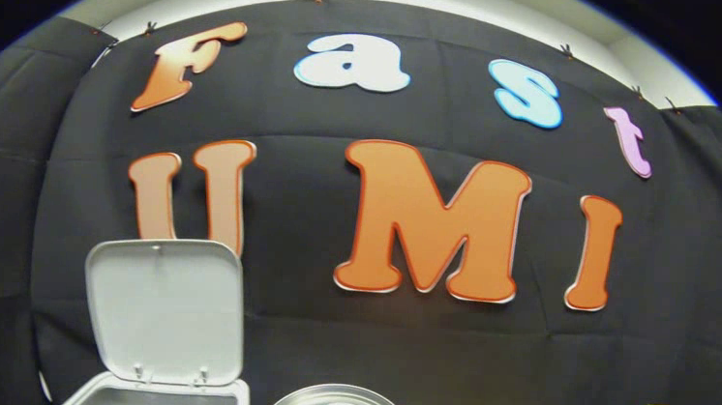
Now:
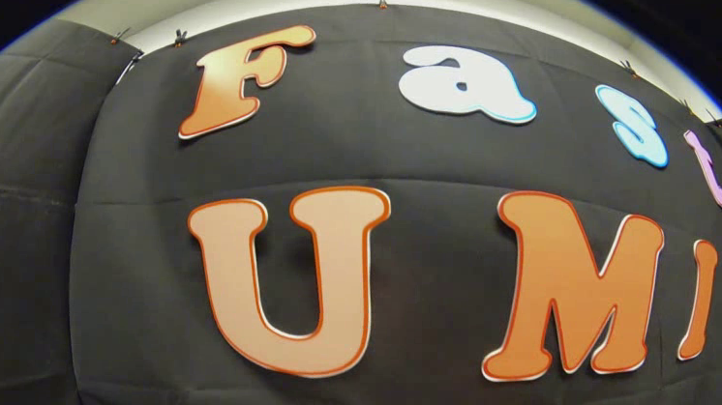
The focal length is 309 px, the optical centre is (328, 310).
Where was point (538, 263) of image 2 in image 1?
[380, 194]
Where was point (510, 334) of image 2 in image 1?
[356, 250]
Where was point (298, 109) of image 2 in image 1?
[217, 87]
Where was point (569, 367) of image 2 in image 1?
[422, 287]
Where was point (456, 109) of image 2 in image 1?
[334, 83]
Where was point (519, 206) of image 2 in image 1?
[364, 150]
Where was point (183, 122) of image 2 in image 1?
[136, 99]
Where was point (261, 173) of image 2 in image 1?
[183, 134]
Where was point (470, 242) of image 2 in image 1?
[324, 178]
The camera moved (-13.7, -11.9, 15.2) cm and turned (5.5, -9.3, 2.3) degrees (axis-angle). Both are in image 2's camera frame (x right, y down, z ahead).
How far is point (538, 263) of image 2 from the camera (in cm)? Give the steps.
Same point in image 1: (380, 194)
Lens distortion: too large to triangulate
Depth ≈ 38.6 cm
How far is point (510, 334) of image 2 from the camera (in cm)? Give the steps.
Same point in image 1: (356, 250)
Lens distortion: too large to triangulate
Depth ≈ 42.6 cm
